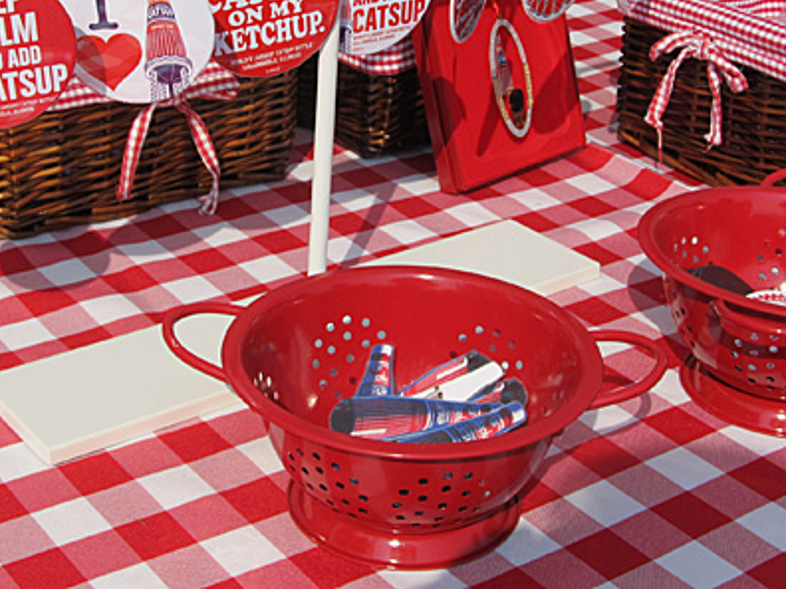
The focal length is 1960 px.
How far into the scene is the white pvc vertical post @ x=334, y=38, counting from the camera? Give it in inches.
Looks like 66.2 inches.
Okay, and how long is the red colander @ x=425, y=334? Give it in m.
0.360 metres end to end.
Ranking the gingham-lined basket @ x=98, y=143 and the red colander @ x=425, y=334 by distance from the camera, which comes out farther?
The gingham-lined basket.
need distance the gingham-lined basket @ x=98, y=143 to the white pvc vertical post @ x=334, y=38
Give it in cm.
Approximately 30.1 centimetres.
